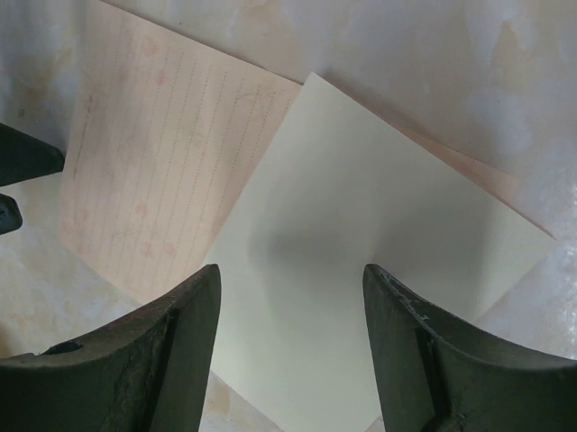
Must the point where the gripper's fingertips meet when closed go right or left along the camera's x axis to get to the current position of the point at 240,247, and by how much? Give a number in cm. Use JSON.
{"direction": "left", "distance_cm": 2.4}

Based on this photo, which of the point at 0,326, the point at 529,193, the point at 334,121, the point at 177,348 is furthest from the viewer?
the point at 0,326

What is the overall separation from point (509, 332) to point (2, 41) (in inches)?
12.04

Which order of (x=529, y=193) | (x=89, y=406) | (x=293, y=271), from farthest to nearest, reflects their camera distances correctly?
1. (x=293, y=271)
2. (x=529, y=193)
3. (x=89, y=406)

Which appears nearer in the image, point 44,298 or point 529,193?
point 529,193

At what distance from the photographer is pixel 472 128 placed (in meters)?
0.132

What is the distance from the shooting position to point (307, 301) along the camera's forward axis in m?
0.173

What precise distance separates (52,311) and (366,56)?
25.2cm

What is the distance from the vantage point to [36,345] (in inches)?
10.93

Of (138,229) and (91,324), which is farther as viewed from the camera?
(91,324)

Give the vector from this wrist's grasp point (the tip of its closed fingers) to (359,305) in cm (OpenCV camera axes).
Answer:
(2.8, 1.6, 1.4)

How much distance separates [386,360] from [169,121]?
0.146 meters

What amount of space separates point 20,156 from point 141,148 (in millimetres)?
74

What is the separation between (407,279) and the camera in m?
0.151

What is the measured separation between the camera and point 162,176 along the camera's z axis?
0.198 meters

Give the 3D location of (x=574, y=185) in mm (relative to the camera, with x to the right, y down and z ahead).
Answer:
(93, -10, 122)

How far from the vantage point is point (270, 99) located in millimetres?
164

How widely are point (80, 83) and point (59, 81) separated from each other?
17mm

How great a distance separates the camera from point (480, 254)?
0.138 metres

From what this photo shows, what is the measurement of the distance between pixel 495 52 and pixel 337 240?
0.088m

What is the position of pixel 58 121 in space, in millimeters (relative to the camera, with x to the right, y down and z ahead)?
(-131, -54, 226)

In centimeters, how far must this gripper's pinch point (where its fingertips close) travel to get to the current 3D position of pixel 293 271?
2.5

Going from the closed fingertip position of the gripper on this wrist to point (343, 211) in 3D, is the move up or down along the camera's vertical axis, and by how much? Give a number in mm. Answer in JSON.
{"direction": "up", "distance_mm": 23}

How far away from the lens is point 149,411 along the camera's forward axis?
0.255 feet

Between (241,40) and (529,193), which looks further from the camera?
(241,40)

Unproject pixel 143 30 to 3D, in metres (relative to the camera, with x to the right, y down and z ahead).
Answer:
(-0.069, -0.089, 0.187)

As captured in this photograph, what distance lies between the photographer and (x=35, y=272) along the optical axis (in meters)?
0.263
